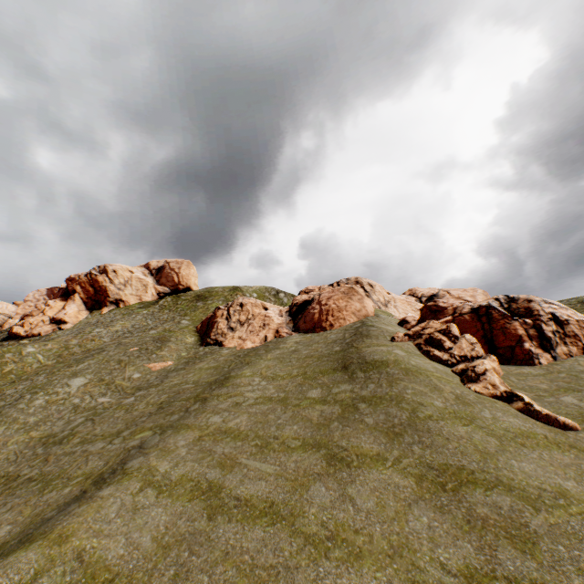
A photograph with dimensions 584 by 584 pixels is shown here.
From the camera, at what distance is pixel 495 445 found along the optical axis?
11.0m

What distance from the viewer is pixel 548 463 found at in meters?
10.0

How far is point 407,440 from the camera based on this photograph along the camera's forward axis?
37.6ft

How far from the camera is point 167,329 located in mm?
42438

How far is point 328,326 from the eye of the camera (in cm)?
3019

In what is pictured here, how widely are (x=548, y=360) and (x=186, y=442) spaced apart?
24.1 m

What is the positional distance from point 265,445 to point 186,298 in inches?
1991

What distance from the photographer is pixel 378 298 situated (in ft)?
182

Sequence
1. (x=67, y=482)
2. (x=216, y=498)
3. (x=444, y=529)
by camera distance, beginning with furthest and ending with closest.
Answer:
(x=67, y=482)
(x=216, y=498)
(x=444, y=529)

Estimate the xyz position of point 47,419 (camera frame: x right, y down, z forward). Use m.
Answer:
(-17.76, 9.26, 21.25)

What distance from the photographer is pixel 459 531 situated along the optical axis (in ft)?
26.1

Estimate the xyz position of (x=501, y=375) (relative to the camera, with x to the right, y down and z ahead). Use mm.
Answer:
(13234, 5276, 18453)

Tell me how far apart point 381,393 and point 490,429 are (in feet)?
14.8

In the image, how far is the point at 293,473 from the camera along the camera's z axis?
1052cm

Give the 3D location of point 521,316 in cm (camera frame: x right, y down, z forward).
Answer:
(1835, 193, 2334)

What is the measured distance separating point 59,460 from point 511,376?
87.0 feet

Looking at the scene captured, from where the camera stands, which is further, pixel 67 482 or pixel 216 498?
pixel 67 482

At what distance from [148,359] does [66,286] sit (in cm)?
4786

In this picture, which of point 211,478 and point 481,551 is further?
point 211,478

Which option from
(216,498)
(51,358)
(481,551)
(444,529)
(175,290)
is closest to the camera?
(481,551)

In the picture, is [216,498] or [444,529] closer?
[444,529]

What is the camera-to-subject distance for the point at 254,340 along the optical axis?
104 feet

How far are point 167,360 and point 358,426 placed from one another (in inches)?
970
